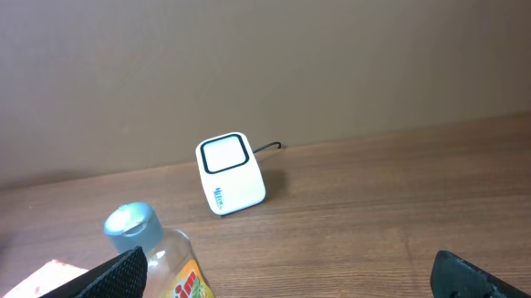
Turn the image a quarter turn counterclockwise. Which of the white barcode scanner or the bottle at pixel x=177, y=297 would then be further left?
the white barcode scanner
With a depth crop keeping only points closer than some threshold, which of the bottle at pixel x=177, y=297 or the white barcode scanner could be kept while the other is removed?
the bottle
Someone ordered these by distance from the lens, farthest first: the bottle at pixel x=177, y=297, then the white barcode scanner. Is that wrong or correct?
wrong
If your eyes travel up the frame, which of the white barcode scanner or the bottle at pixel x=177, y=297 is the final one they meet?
the white barcode scanner
